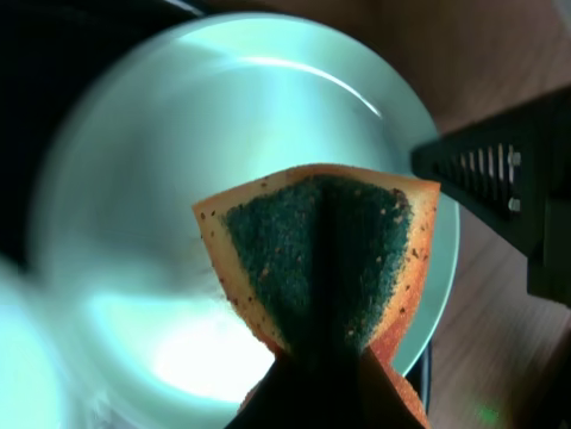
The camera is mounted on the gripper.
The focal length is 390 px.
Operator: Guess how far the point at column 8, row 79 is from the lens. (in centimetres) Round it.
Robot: That's 15 centimetres.
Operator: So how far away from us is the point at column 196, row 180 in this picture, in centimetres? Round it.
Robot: That's 18 centimetres.
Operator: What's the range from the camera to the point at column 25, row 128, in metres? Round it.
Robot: It's about 0.16 metres away.
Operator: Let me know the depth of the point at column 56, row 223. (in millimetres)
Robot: That's 159 millimetres.
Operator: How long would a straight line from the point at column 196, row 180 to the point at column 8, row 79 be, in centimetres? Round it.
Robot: The distance is about 8 centimetres.
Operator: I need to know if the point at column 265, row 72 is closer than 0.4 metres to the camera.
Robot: yes
